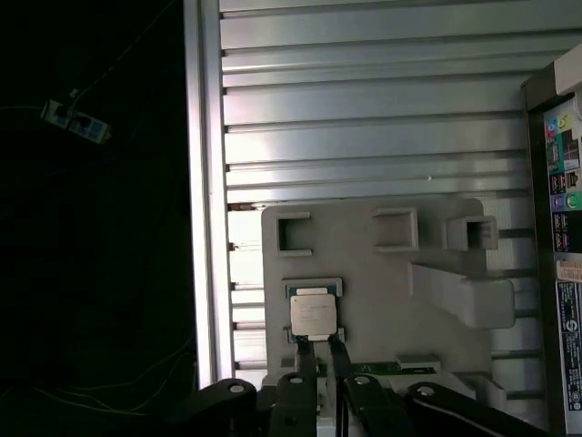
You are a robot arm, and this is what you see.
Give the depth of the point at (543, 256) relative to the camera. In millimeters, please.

335 millimeters

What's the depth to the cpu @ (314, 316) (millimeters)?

339 millimeters

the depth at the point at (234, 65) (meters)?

0.369 meters

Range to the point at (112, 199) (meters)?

1.196 meters

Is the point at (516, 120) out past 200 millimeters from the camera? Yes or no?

yes

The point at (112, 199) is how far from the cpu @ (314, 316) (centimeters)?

106.8 centimeters

